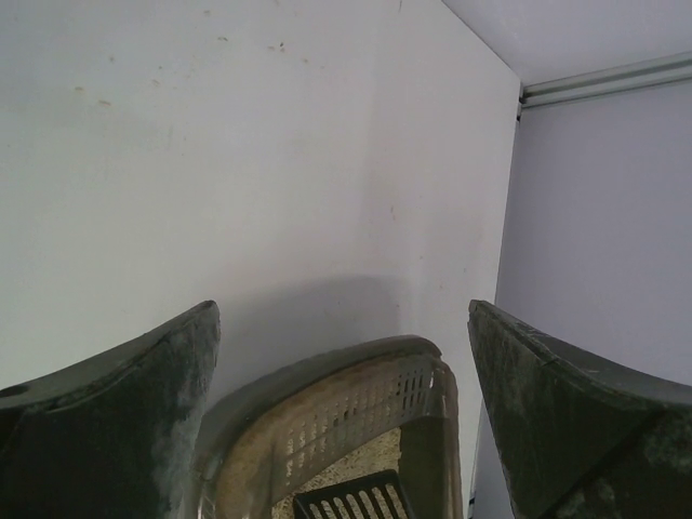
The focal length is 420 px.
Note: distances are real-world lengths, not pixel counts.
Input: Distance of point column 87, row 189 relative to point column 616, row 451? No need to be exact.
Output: Approximately 266mm.
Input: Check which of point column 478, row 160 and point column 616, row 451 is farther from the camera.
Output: It would be point column 478, row 160.
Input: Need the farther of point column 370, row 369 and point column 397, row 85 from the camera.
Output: It's point column 397, row 85.
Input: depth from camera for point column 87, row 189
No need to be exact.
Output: Maybe 236mm.
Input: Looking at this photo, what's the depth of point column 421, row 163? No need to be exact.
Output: 459mm from the camera.
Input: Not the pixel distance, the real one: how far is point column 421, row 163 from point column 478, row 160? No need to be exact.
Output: ~126mm
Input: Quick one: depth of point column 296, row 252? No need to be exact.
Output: Roughly 347mm from the viewpoint.
